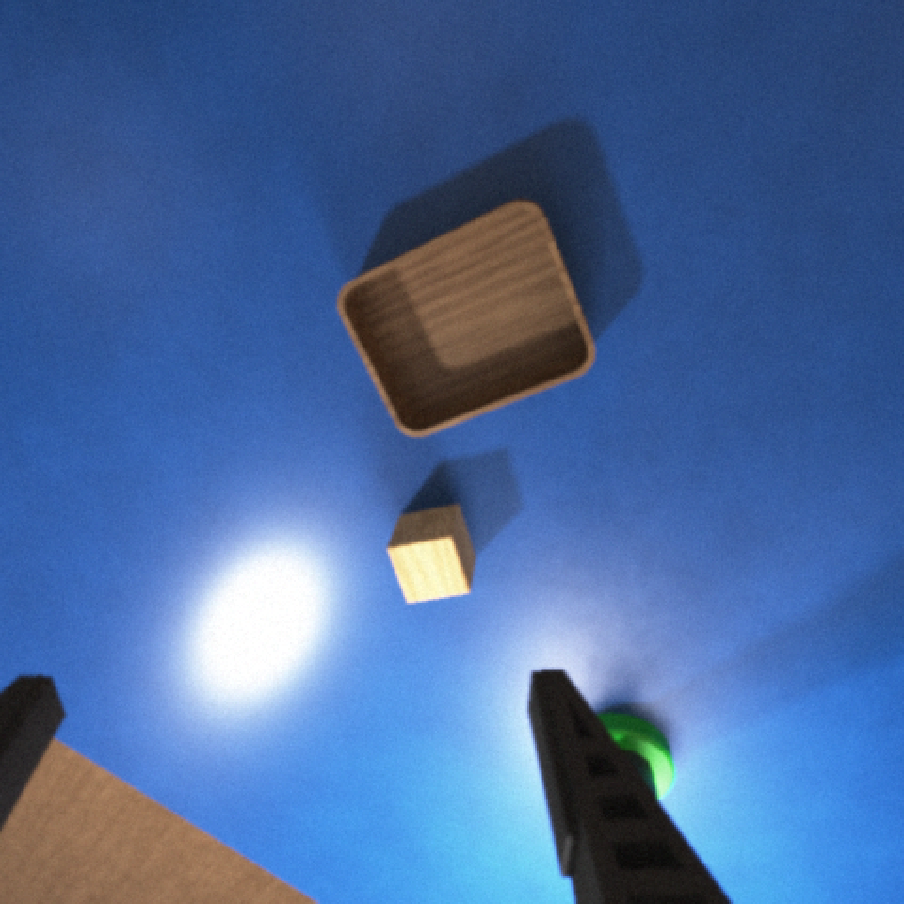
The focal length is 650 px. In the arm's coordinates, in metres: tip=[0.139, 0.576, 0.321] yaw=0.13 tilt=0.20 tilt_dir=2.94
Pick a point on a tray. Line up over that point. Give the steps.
Tray: at (469, 321)
Where the gripper would land: (469, 316)
Gap right in the picture ≈ 0.000 m
Gap up in the picture ≈ -0.003 m
Picture right, in the arm's axes = (cos(yaw), sin(yaw)) = (cos(0.13), sin(0.13)) = (0.992, 0.130)
Picture up, in the arm's axes = (-sin(yaw), cos(yaw)) = (-0.130, 0.992)
Move = gap right · picture right + gap up · picture up = 0.000 · (0.992, 0.130) + (-0.003) · (-0.130, 0.992) = (0.000, -0.003) m
New position = tip + move = (0.139, 0.576) + (0.000, -0.003) = (0.139, 0.573) m
Distance to move = √(0.000² + (-0.003)²) = 0.003 m
Lined up to begin with (within 0.02 m)? 0.003 < 0.02, so yes
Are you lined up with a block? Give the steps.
Block: at (432, 554)
Where the gripper would land: (469, 316)
Gap right in the picture ≈ -0.017 m
Gap up in the picture ≈ -0.155 m
Picture right, in the arm's axes = (cos(yaw), sin(yaw)) = (cos(0.13), sin(0.13)) = (0.992, 0.130)
Picture up, in the arm's axes = (-sin(yaw), cos(yaw)) = (-0.130, 0.992)
Move = gap right · picture right + gap up · picture up = -0.017 · (0.992, 0.130) + (-0.155) · (-0.130, 0.992) = (0.003, -0.156) m
New position = tip + move = (0.139, 0.576) + (0.003, -0.156) = (0.142, 0.420) m
Distance to move = √(0.003² + (-0.156)²) = 0.156 m
Lined up (within 0.02 m)? 0.156 ≥ 0.02, so no
